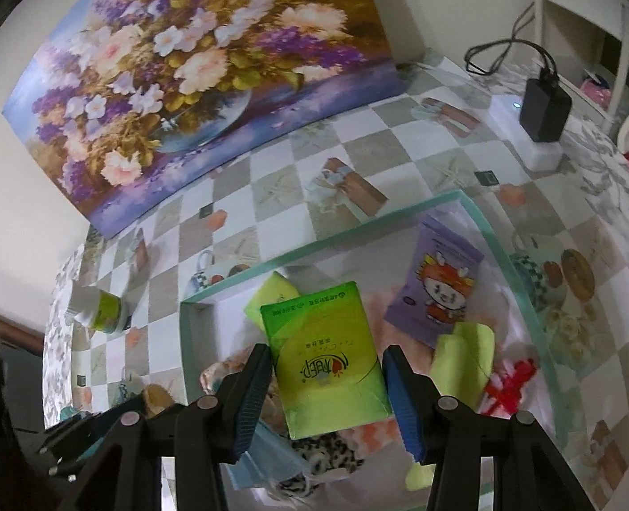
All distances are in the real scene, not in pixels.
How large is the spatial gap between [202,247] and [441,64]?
0.458 meters

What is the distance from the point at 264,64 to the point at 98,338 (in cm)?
48.6

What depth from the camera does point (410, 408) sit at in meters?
0.071

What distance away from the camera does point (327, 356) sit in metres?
0.109

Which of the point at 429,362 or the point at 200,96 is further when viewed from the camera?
the point at 200,96

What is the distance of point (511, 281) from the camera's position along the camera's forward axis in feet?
0.560

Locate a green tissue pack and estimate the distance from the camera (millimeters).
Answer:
[325, 361], 108 millimeters

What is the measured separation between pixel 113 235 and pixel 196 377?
1.283 feet

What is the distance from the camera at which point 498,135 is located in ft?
0.836

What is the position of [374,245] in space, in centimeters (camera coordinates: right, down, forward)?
(5.3, -0.9, 24.1)

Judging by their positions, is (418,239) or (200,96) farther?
(200,96)

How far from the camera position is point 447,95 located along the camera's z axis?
1.008 ft

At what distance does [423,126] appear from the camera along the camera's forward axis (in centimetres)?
29.0

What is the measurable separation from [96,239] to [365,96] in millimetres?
588

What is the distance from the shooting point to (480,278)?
0.646 feet

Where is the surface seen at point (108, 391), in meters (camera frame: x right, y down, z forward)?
(-0.312, 0.194, 0.286)

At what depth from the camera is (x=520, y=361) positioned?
142mm

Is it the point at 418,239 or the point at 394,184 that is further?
the point at 394,184
